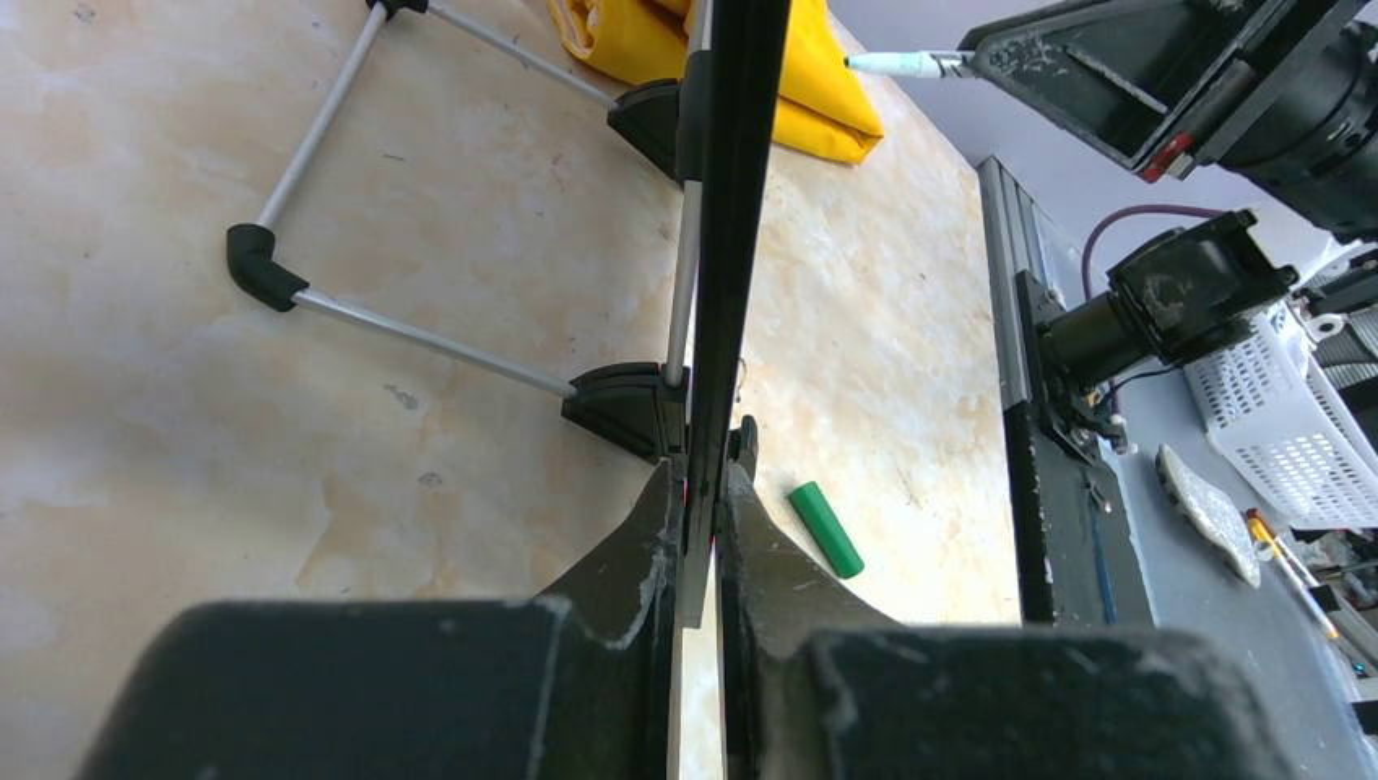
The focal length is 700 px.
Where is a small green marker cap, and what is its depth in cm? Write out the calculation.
Position in the image: (811, 504)
Opposite edges: (800, 488), (855, 572)
Apparent span = √((855 - 800)² + (572 - 488)²) = 100 px
Actual span ≈ 4.0 cm
Depth = focal length × actual span / apparent span = 700 × 4.0 / 100 = 28.0 cm
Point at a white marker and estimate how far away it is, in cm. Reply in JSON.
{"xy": [915, 64], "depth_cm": 27.9}
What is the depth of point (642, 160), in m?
0.330
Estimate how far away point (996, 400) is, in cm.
47.5
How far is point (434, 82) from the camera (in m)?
0.263
